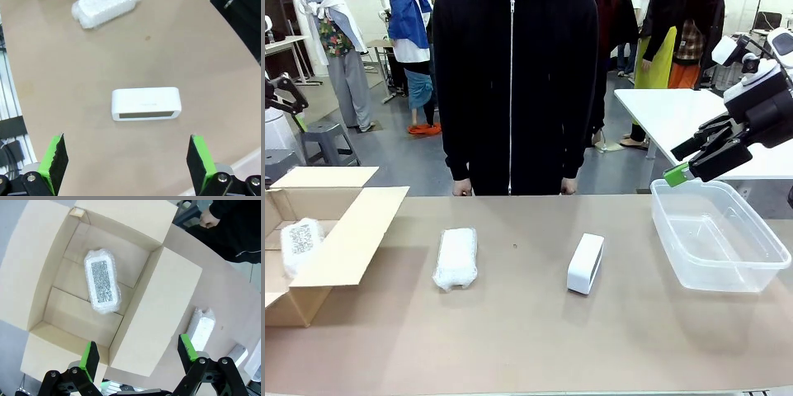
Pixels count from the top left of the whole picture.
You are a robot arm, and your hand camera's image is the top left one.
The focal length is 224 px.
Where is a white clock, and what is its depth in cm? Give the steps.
Position in the image: (146, 103)
Opposite edges: (111, 105), (180, 102)
Apparent size = √((180 − 111)² + (105 − 102)²) = 69 px
Actual size ≈ 13.2 cm
Distance = focal length × actual size ÷ apparent size = 224 × 13.2 ÷ 69 = 42.9 cm
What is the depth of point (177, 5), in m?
0.609
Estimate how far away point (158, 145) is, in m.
0.449
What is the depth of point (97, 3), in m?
0.553
